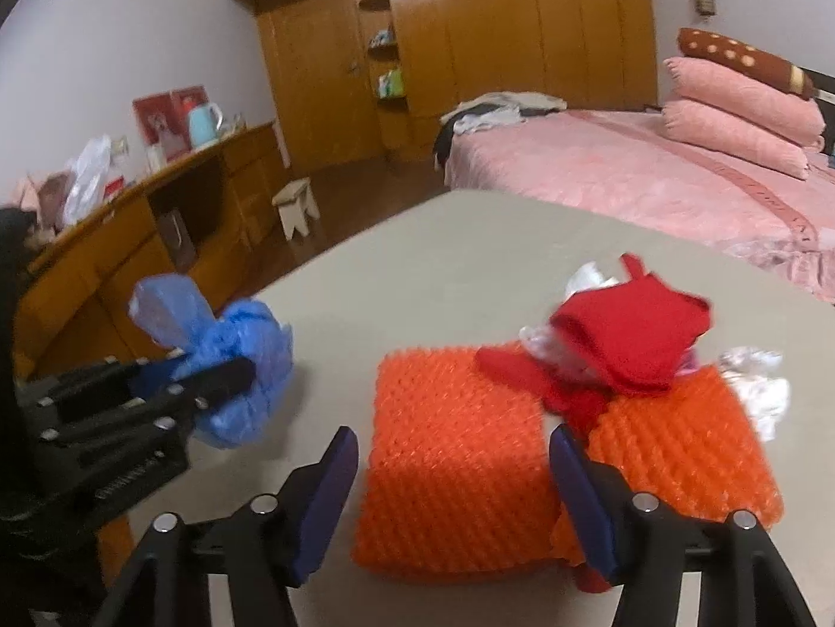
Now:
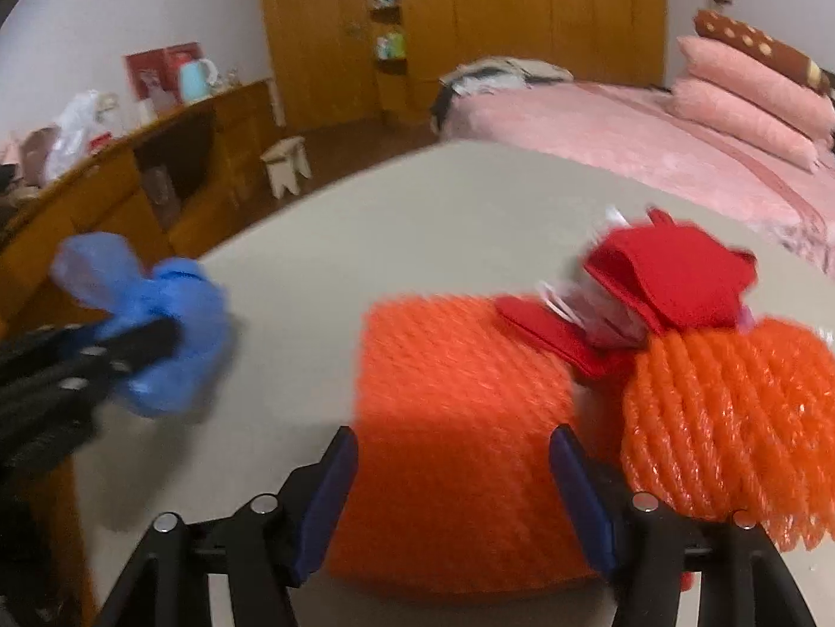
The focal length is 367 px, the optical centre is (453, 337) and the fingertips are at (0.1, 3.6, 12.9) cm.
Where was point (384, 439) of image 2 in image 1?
[394, 464]
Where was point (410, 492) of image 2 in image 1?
[413, 502]
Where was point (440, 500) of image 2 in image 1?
[437, 504]
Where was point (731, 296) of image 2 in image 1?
[679, 347]
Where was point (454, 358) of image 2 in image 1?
[448, 398]
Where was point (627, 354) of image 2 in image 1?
[591, 392]
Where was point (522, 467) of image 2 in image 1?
[500, 479]
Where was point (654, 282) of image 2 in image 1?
[607, 341]
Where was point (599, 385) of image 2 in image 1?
[567, 416]
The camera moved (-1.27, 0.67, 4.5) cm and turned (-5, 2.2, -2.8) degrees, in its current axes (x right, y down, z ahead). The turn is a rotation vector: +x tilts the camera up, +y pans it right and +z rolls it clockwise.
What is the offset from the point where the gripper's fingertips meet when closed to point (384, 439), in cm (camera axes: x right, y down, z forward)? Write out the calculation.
Match in image 1: (394, 464)
Lens distortion: too large to triangulate
Depth ≈ 13.8 cm
Right of the camera ≈ -2.7 cm
Down from the camera ≈ 4.0 cm
From the fingertips = (right, down, depth) - fingertips = (-2.7, 4.0, 13.8) - (0.1, 3.6, 12.9) = (-2.8, 0.4, 0.9) cm
Between the fingers? maybe
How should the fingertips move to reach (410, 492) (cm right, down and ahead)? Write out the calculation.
Match in image 1: (413, 502)
Lens distortion: too large to triangulate
Depth ≈ 12.4 cm
Right of the camera ≈ -1.6 cm
Down from the camera ≈ 5.6 cm
From the fingertips = (right, down, depth) - fingertips = (-1.6, 5.6, 12.4) - (0.1, 3.6, 12.9) = (-1.7, 2.0, -0.5) cm
Between the fingers? no
